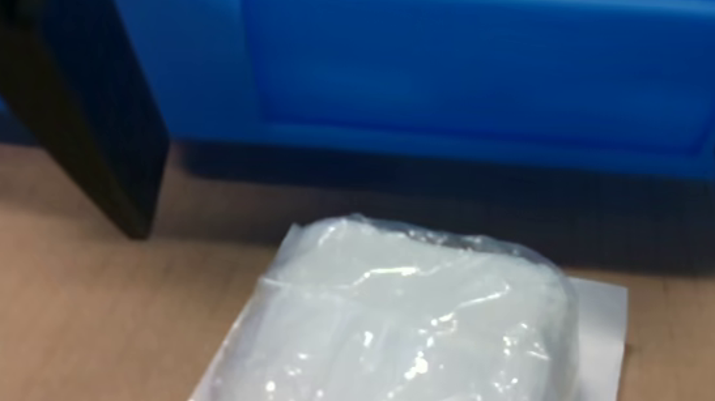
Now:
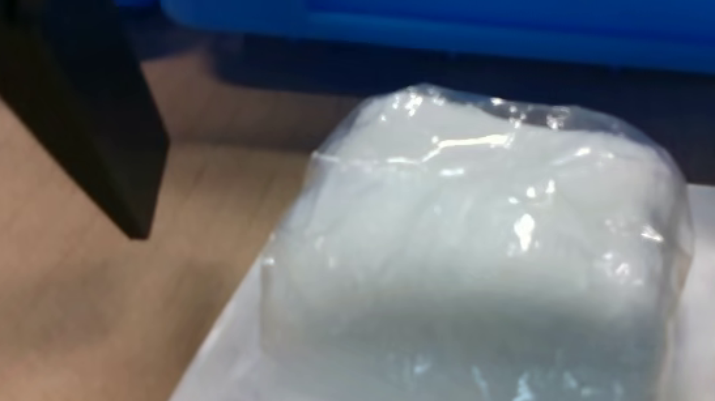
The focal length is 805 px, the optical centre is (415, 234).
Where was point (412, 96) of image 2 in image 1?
[346, 224]
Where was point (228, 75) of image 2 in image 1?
[194, 166]
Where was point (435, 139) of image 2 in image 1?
[363, 267]
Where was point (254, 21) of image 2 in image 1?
[215, 131]
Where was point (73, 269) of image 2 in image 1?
[55, 367]
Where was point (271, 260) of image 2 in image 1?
[219, 381]
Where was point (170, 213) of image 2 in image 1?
[140, 309]
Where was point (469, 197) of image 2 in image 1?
[387, 325]
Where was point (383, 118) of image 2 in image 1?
[321, 244]
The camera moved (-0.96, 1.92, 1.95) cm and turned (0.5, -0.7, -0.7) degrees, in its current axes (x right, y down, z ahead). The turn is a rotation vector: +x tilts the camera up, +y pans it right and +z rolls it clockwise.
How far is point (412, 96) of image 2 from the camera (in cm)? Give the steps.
Match in image 1: (346, 224)
Lens distortion: small
With the camera's turn undone = (346, 224) rotated by (-0.5, 0.7, 0.7) degrees = (356, 230)
Parallax in y = 230 - 96 = 134 px
Pixels from centre = 230 - 234 = -4 px
Depth = (focal length * move down - pixels from centre * move ahead) / parallax = (805 * 1.92 - (-4) * 1.95) / 134 = (1545.6 - (-7.8)) / 134 = 1553.4 / 134 = 11.6 cm
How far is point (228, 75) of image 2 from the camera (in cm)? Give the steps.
Match in image 1: (194, 166)
Lens distortion: small
With the camera's turn undone = (194, 166) rotated by (-0.5, 0.7, 0.7) degrees = (205, 171)
Parallax in y = 171 - 75 = 96 px
Pixels from centre = 171 - 234 = -63 px
Depth = (focal length * move down - pixels from centre * move ahead) / parallax = (805 * 1.92 - (-63) * 1.95) / 96 = (1545.6 - (-122.85)) / 96 = 1668.45 / 96 = 17.4 cm
